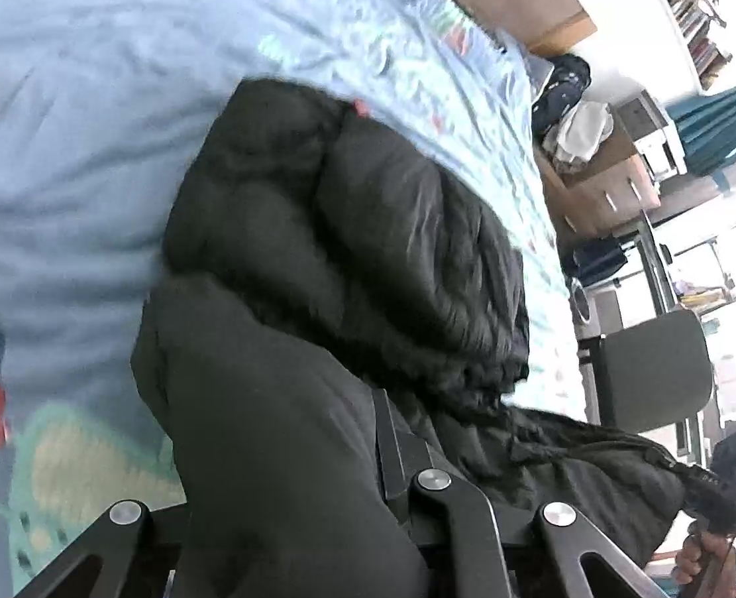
Could you estimate how far pixel x=96, y=211 is from the camera? No need to be exact. Reply in plain English. The image puts pixel x=96, y=211 at a depth of 277 millimetres.
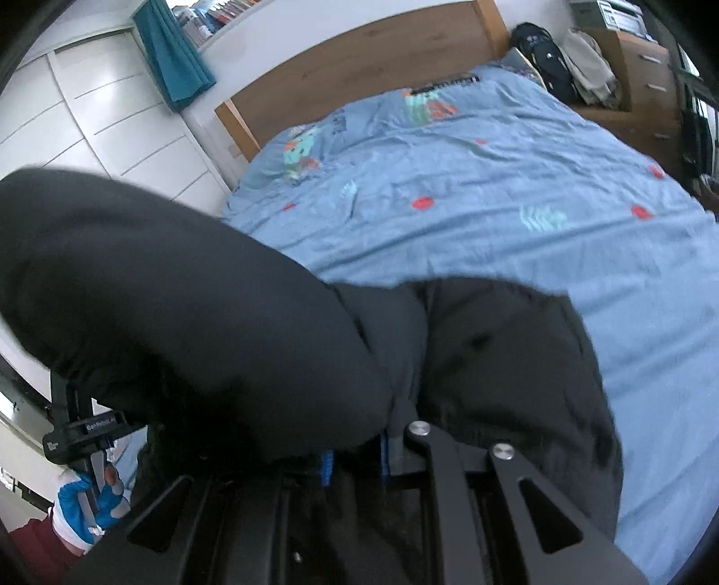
Could you estimate how far pixel x=466, y=332 is from the camera? No need to be exact. Reply in plain English. The image puts pixel x=466, y=332 at a depth of 165 millimetres.
